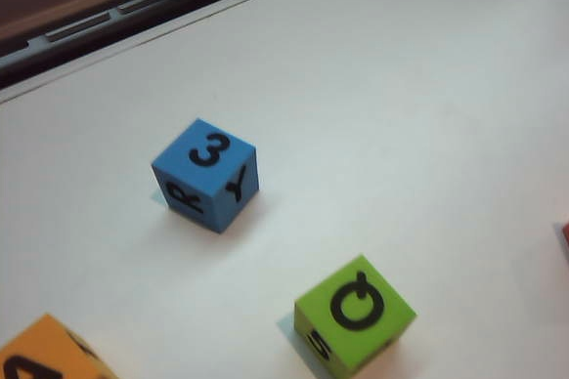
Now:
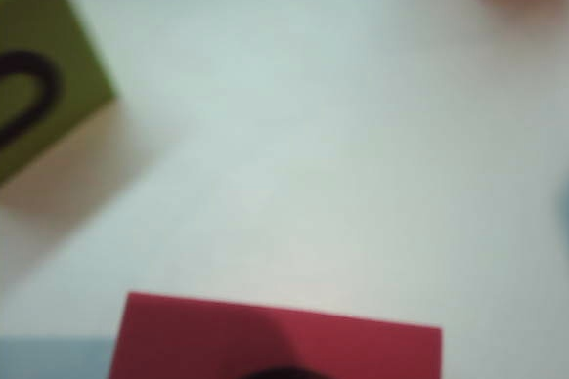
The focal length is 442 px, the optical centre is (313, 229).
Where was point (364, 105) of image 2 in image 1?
[519, 355]
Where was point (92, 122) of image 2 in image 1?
[384, 355]
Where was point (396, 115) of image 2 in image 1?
[538, 363]
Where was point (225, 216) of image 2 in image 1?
out of view
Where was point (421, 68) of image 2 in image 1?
[552, 335]
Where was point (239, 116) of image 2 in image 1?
[453, 357]
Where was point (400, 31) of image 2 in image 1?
[539, 311]
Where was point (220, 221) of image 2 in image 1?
out of view
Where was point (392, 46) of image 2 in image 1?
[534, 320]
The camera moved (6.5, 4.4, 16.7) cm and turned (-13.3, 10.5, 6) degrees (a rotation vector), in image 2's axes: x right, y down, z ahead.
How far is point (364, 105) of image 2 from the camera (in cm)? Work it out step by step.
Same point in image 1: (519, 355)
Lens distortion: small
With the camera's turn undone = (519, 355) rotated by (13.3, -10.5, -6) degrees = (428, 229)
Disparity in y = 229 - 105 = 124 px
Pixels from centre = 229 - 229 = 0 px
Depth = (focal length * move down - pixels from centre * move ahead) / disparity = (442 * 4.4 - 0 * 16.7) / 124 = (1944.8 - 0) / 124 = 1944.8 / 124 = 15.7 cm
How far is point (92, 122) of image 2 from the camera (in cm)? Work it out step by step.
Same point in image 1: (384, 355)
Lens distortion: small
With the camera's turn undone = (384, 355) rotated by (13.3, -10.5, -6) degrees = (308, 245)
Disparity in x = 308 - 92 = 216 px
Pixels from centre = 308 - 313 = -5 px
Depth = (focal length * move right - pixels from centre * move ahead) / disparity = (442 * 6.5 - (-5) * 16.7) / 216 = (2873 - (-83.5)) / 216 = 2956.5 / 216 = 13.7 cm
